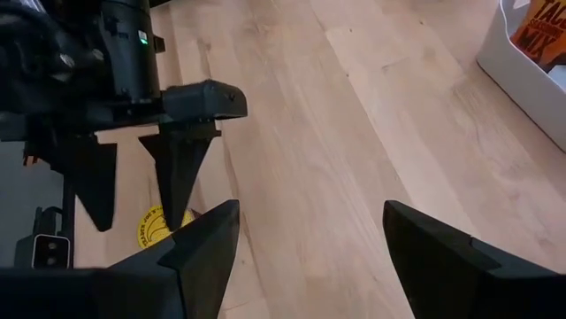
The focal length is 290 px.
Distance and direction, both horizontal and vertical, from the gripper's aim to the carried packet?
Approximately 26 cm right and 7 cm up.

Does the TCP fall short of the carried packet after 10 cm along its heading? (Y/N)
Y.

